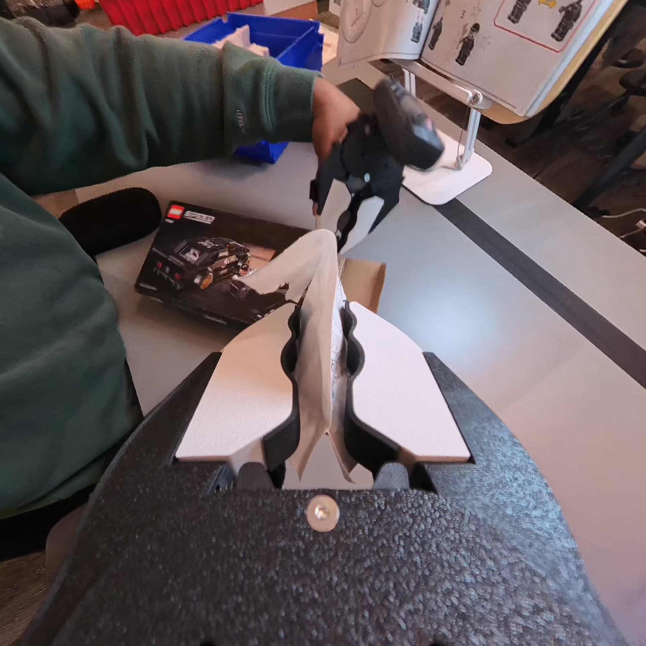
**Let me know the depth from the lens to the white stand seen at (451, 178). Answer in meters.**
0.511 m.

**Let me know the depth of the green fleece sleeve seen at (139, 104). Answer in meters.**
0.291 m.

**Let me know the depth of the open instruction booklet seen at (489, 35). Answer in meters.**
0.313 m.

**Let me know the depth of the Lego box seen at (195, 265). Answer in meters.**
0.379 m.

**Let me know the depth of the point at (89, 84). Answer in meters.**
0.274 m.

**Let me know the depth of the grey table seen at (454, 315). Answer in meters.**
0.399 m.

